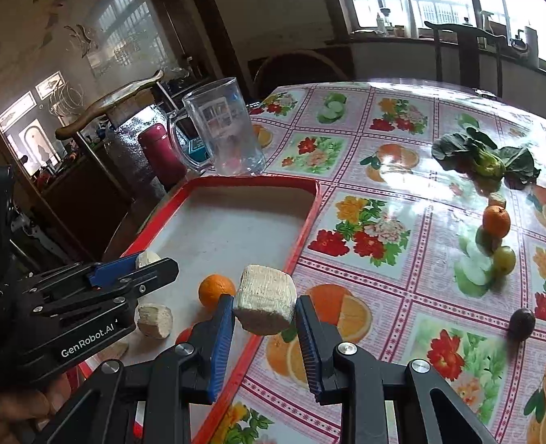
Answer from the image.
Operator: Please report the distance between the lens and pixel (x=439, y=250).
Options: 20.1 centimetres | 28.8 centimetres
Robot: 20.1 centimetres
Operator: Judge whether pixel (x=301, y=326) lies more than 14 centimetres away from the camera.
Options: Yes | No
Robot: No
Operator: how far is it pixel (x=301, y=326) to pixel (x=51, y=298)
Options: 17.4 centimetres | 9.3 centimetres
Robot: 17.4 centimetres
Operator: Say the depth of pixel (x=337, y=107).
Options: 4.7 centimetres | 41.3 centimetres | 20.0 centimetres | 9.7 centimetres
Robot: 41.3 centimetres
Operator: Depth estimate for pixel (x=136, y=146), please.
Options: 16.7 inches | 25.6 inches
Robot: 25.6 inches
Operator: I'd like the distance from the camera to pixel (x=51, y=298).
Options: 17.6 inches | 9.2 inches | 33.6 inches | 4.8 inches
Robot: 4.8 inches
